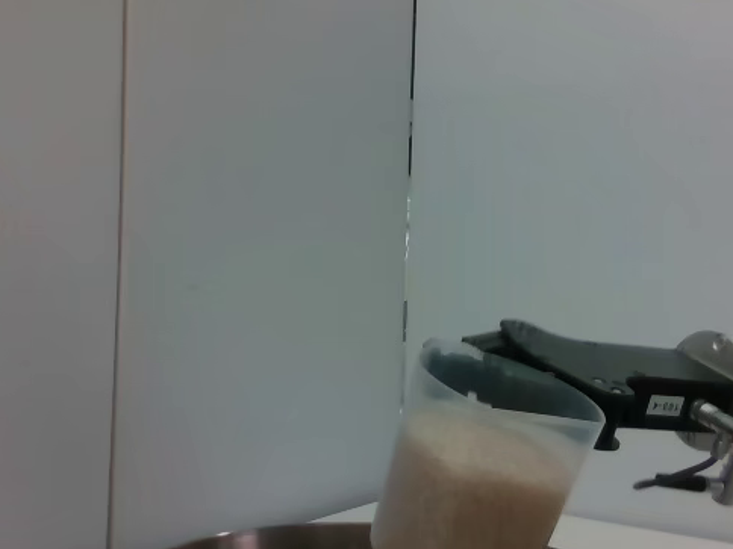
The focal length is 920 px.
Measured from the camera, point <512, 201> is 89.7 cm away.
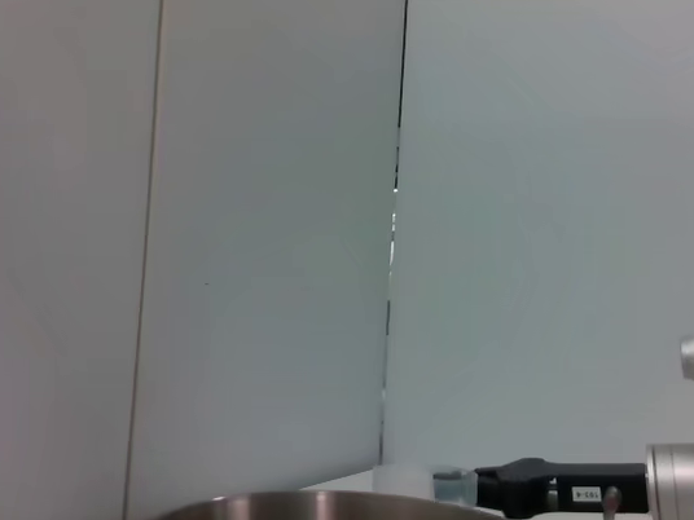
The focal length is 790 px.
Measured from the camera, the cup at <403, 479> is 87.8 cm away.
